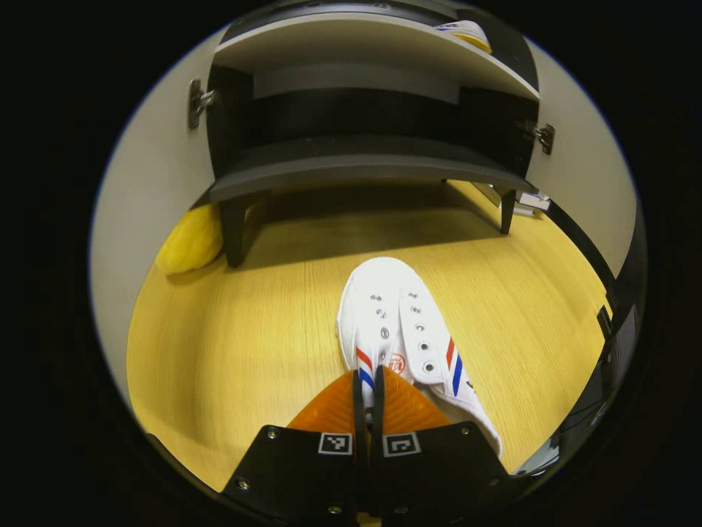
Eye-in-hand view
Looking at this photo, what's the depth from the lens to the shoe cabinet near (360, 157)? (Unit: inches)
Approximately 8.8 inches

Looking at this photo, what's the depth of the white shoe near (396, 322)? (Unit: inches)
Approximately 6.4 inches

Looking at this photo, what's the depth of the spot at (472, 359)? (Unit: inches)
Approximately 7.2 inches

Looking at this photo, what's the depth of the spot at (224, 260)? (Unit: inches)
Approximately 11.0 inches

